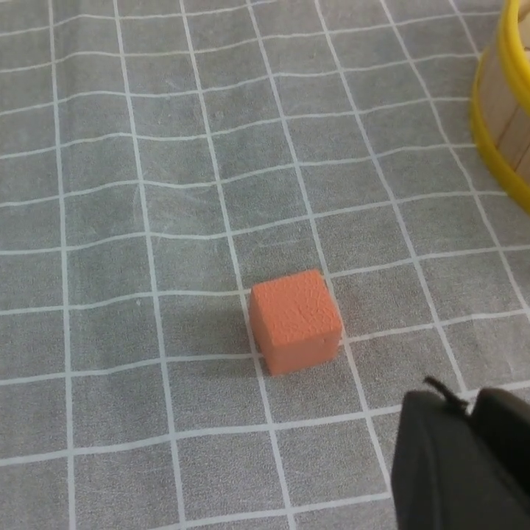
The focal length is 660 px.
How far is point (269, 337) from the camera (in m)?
0.311
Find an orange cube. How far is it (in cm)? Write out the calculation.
Position in the image: (294, 311)
Endpoints: (282, 277), (308, 366)
Span in pixels = sqrt((308 - 282)^2 + (366 - 277)^2) = 93 px
Real span: about 4.7 cm
Distance = focal length * real span / span in pixels = 660 * 4.7 / 93 = 33.4 cm
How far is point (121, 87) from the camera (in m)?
0.442
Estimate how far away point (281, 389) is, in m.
0.329
